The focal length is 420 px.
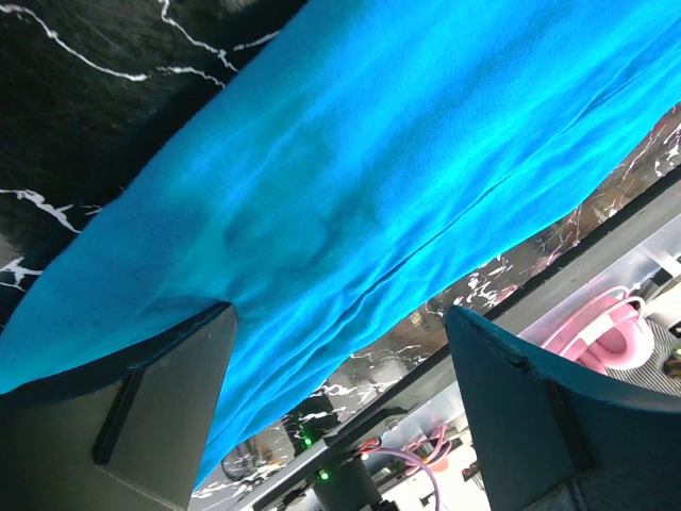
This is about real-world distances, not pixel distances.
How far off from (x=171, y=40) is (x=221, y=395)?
0.146m

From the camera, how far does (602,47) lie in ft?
0.424

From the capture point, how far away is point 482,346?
0.111 metres

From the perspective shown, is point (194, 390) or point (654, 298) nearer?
point (194, 390)

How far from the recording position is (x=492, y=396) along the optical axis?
0.341 feet

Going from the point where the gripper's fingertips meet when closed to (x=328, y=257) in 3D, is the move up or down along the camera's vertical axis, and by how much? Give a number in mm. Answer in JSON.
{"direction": "up", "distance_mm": 20}

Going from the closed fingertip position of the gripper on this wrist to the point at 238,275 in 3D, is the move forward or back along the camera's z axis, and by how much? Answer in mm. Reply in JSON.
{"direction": "back", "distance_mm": 18}

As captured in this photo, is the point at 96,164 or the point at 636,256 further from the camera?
the point at 636,256

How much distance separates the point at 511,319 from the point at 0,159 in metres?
0.416

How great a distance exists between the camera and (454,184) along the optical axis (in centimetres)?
14.6

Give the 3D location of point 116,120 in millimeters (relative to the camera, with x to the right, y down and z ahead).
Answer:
(-45, -28, 82)

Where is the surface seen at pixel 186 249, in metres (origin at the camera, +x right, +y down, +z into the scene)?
(-0.041, -0.003, 0.109)

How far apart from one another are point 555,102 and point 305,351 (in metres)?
0.139

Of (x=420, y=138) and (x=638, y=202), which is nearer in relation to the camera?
(x=420, y=138)

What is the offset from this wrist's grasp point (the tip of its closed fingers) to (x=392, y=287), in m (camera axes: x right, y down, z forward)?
(0.024, -0.007, 0.032)

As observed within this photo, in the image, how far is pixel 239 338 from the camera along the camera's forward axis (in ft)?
0.509

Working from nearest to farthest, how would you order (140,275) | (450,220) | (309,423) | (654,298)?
(140,275) < (450,220) < (309,423) < (654,298)

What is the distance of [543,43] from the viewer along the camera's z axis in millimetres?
116

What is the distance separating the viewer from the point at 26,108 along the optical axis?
0.073m

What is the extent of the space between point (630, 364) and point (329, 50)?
0.732 metres

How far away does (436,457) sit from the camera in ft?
2.577

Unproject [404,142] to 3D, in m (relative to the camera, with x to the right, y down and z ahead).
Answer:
(0.018, -0.034, 0.120)

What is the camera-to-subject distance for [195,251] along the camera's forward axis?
0.367ft

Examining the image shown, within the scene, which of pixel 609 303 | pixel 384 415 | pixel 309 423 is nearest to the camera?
pixel 309 423

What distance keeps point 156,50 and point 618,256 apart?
19.45 inches

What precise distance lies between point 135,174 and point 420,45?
0.073 meters

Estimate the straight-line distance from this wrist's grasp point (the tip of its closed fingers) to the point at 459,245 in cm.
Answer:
6.9
